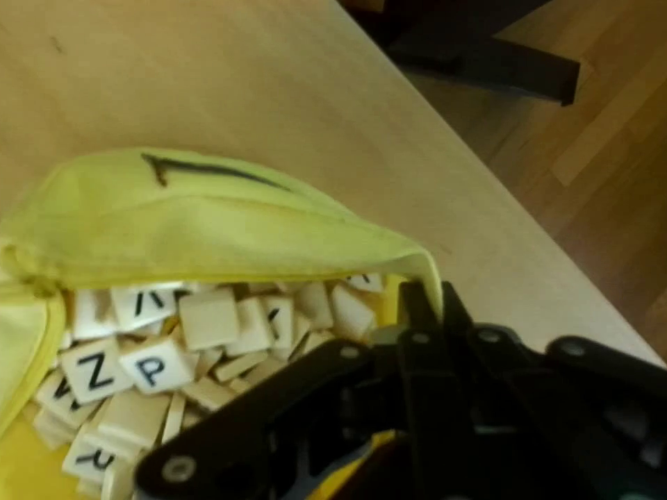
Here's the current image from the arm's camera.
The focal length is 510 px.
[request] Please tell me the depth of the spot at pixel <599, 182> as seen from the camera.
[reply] 1098 millimeters.
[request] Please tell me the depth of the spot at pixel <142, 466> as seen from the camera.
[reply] 85 millimeters.
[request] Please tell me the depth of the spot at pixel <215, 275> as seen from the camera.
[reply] 152 millimeters.
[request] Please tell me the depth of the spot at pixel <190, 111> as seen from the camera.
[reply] 177 millimeters.
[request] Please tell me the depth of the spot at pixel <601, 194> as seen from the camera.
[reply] 1102 millimeters.
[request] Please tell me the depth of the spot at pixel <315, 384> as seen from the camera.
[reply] 107 millimeters.
